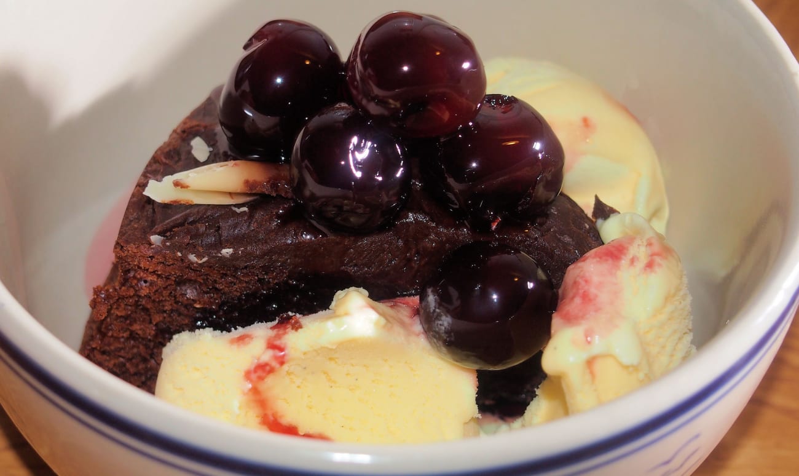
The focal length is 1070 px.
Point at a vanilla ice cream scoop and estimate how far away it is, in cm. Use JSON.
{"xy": [325, 375], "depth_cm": 16.6}
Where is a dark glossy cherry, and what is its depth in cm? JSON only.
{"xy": [279, 87], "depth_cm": 17.2}
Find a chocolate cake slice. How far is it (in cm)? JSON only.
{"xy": [276, 257], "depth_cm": 17.8}
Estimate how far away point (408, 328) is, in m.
0.171
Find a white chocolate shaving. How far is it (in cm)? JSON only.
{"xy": [216, 182], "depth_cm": 17.7}
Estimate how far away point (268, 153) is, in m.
0.179
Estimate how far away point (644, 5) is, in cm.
21.1
